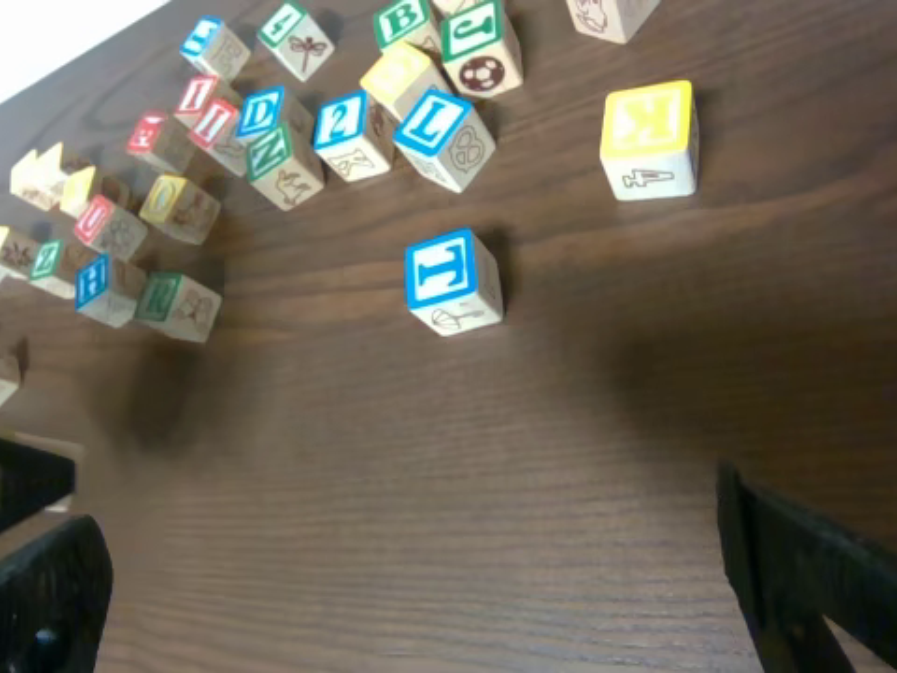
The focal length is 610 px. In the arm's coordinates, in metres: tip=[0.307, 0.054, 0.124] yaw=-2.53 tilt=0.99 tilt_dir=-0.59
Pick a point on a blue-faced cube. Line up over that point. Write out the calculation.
Blue-faced cube: at (455, 296)
Spot straight below the gripper: (593, 599)
Error right in the image ≈ -0.030 m
Error up in the image ≈ 0.107 m
Image right, in the arm's axes = (cos(yaw), sin(yaw)) = (cos(-2.53), sin(-2.53)) = (-0.819, -0.574)
Image up, in the arm's axes = (-sin(yaw), cos(yaw)) = (0.574, -0.819)
Move = error right · image right + error up · image up = -0.030 · (-0.819, -0.574) + 0.107 · (0.574, -0.819) = (0.086, -0.070) m
New position = tip + move = (0.307, 0.054) + (0.086, -0.070) = (0.393, -0.016) m
Length of the move = √(0.086² + (-0.070)²) = 0.111 m
Lined up before the move (within 0.02 m)? 0.111 ≥ 0.02, so no
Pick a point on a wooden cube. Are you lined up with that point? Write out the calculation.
Wooden cube: at (651, 118)
Spot straight below the gripper: (593, 599)
Error right in the image ≈ 0.051 m
Error up in the image ≈ 0.157 m
Image right, in the arm's axes = (cos(yaw), sin(yaw)) = (cos(-2.53), sin(-2.53)) = (-0.819, -0.574)
Image up, in the arm's axes = (-sin(yaw), cos(yaw)) = (0.574, -0.819)
Move = error right · image right + error up · image up = 0.051 · (-0.819, -0.574) + 0.157 · (0.574, -0.819) = (0.048, -0.158) m
New position = tip + move = (0.307, 0.054) + (0.048, -0.158) = (0.355, -0.104) m
Length of the move = √(0.048² + (-0.158)²) = 0.165 m
Lined up (within 0.02 m)? 0.165 ≥ 0.02, so no
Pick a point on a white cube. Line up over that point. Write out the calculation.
White cube: at (213, 49)
Spot straight below the gripper: (593, 599)
Error right in the image ≈ -0.196 m
Error up in the image ≈ 0.343 m
Image right, in the arm's axes = (cos(yaw), sin(yaw)) = (cos(-2.53), sin(-2.53)) = (-0.819, -0.574)
Image up, in the arm's axes = (-sin(yaw), cos(yaw)) = (0.574, -0.819)
Move = error right · image right + error up · image up = -0.196 · (-0.819, -0.574) + 0.343 · (0.574, -0.819) = (0.357, -0.168) m
New position = tip + move = (0.307, 0.054) + (0.357, -0.168) = (0.664, -0.114) m
Length of the move = √(0.357² + (-0.168)²) = 0.395 m
Lined up before the move (within 0.02 m)? 0.395 ≥ 0.02, so no
